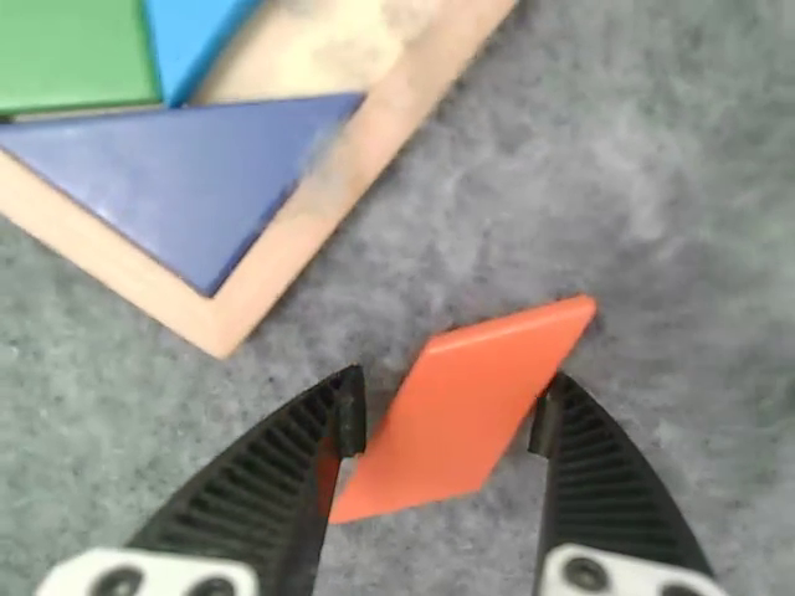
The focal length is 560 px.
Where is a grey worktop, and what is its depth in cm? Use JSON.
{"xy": [646, 186], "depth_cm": 11.7}
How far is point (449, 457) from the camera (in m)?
0.13
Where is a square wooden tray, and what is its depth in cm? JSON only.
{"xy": [316, 231], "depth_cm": 11.3}
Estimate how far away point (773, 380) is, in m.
0.13
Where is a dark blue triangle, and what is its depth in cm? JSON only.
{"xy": [174, 174], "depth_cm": 11.0}
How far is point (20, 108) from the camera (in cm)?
10.3
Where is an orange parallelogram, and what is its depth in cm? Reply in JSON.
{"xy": [478, 384], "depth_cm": 12.1}
